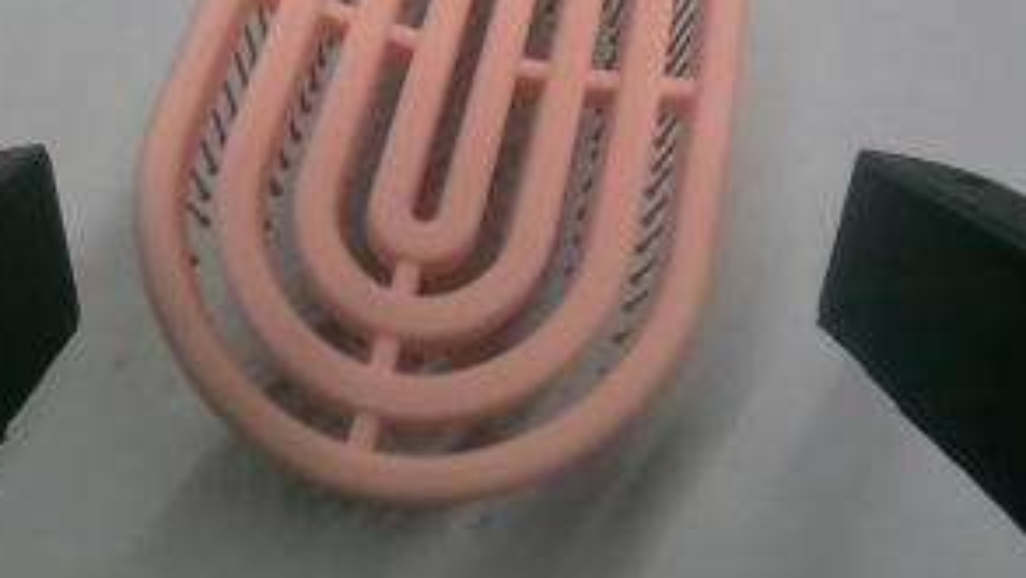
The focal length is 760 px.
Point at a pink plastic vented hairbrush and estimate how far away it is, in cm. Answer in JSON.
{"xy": [439, 145], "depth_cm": 10.8}
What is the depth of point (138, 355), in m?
0.126
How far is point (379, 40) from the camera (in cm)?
10.6
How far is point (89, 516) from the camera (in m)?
0.116
